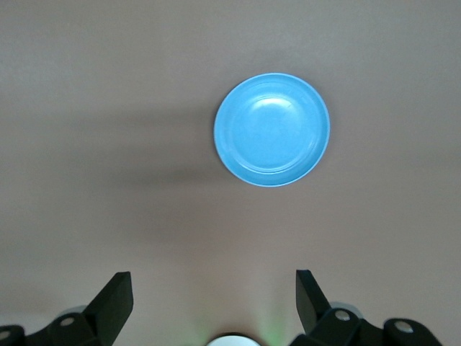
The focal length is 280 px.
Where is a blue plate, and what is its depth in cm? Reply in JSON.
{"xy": [273, 130], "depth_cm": 49.3}
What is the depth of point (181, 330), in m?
0.660
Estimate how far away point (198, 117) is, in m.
0.493
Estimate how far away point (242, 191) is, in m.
0.538
